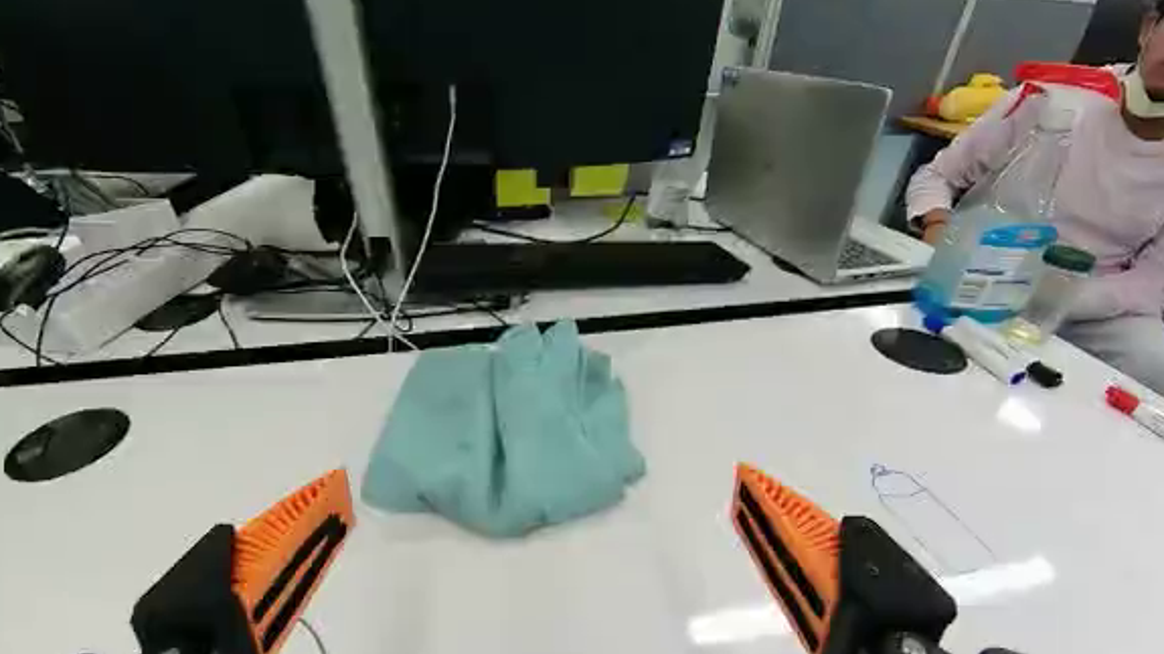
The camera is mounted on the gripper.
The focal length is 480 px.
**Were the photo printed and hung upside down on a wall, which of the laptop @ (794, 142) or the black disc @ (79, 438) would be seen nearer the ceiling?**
the black disc

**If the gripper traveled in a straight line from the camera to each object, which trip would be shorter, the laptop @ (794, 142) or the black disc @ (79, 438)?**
the black disc

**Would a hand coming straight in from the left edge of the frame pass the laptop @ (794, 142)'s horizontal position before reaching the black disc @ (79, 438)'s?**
no

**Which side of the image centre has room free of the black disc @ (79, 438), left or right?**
right

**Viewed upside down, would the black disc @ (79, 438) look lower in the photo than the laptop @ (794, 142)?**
no

